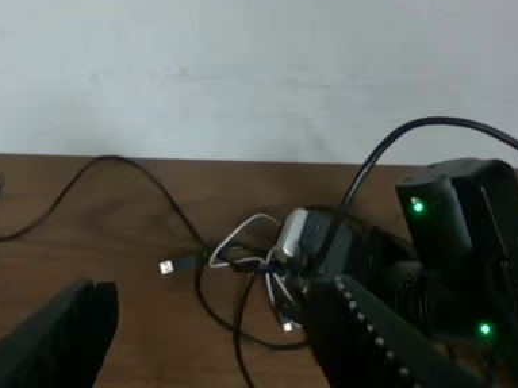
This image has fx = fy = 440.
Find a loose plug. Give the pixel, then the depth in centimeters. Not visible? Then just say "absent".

x=168, y=267, 50 centimetres

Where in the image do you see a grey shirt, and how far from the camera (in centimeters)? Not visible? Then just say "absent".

absent

